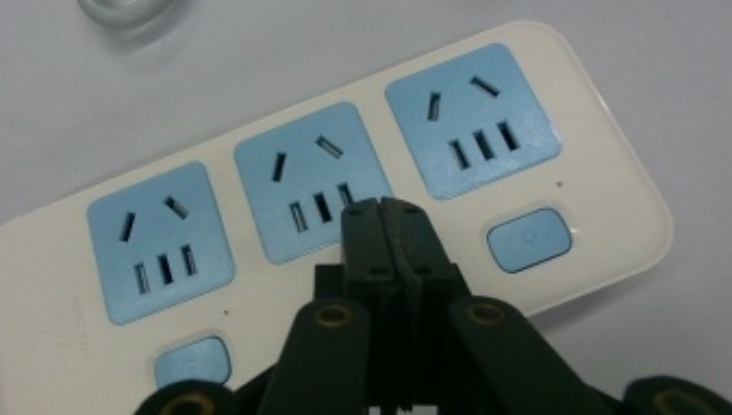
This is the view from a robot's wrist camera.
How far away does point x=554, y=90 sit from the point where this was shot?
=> Looks like 4.8 in.
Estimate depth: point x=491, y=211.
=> Depth: 4.5 in.
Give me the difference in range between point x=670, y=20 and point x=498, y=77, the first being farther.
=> It's 1.4 in deeper.
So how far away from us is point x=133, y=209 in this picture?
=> The camera is 4.7 in from point x=133, y=209.
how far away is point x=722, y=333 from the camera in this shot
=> Roughly 5.1 in.
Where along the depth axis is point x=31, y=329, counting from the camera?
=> The camera is 4.5 in from point x=31, y=329.
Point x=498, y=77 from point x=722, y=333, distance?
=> roughly 3.6 in
